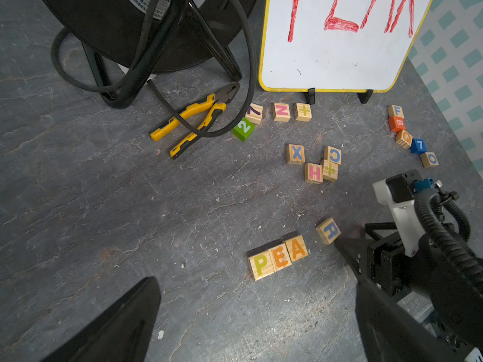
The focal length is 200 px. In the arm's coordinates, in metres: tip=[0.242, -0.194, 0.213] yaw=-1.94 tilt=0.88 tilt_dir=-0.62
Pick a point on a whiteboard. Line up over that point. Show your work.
Whiteboard: pixel (328, 61)
Where the gripper would land: (214, 271)
Offset right in the picture ≈ 0.180 m
Offset up in the picture ≈ 0.338 m
Picture right, in the arm's axes = (cos(yaw), sin(yaw)) = (cos(-1.94), sin(-1.94)) = (-0.361, -0.933)
Picture up, in the arm's axes = (-sin(yaw), cos(yaw)) = (0.933, -0.361)
Move = offset right * picture right + offset up * picture up = 0.180 * (-0.361, -0.933) + 0.338 * (0.933, -0.361) = (0.250, -0.290) m
New position = tip + move = (0.242, -0.194) + (0.250, -0.290) = (0.492, -0.484) m
Distance to move = sqrt(0.250^2 + (-0.290)^2) = 0.383 m
Lined up before the move (within 0.02 m)? 0.383 >= 0.02, so no
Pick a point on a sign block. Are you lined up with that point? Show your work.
Sign block: pixel (296, 156)
Where the gripper would land: (214, 271)
Offset right in the picture ≈ 0.129 m
Offset up in the picture ≈ 0.172 m
Picture right, in the arm's axes = (cos(yaw), sin(yaw)) = (cos(-1.94), sin(-1.94)) = (-0.361, -0.933)
Picture up, in the arm's axes = (-sin(yaw), cos(yaw)) = (0.933, -0.361)
Move = offset right * picture right + offset up * picture up = 0.129 * (-0.361, -0.933) + 0.172 * (0.933, -0.361) = (0.114, -0.182) m
New position = tip + move = (0.242, -0.194) + (0.114, -0.182) = (0.356, -0.376) m
Distance to move = sqrt(0.114^2 + (-0.182)^2) = 0.215 m
Lined up (within 0.02 m)? 0.215 >= 0.02, so no
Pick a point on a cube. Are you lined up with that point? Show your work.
Cube: pixel (244, 128)
Where the gripper would land: (214, 271)
Offset right in the picture ≈ 0.033 m
Offset up in the picture ≈ 0.205 m
Picture right, in the arm's axes = (cos(yaw), sin(yaw)) = (cos(-1.94), sin(-1.94)) = (-0.361, -0.933)
Picture up, in the arm's axes = (-sin(yaw), cos(yaw)) = (0.933, -0.361)
Move = offset right * picture right + offset up * picture up = 0.033 * (-0.361, -0.933) + 0.205 * (0.933, -0.361) = (0.179, -0.105) m
New position = tip + move = (0.242, -0.194) + (0.179, -0.105) = (0.421, -0.299) m
Distance to move = sqrt(0.179^2 + (-0.105)^2) = 0.208 m
Lined up (within 0.02 m)? 0.208 >= 0.02, so no
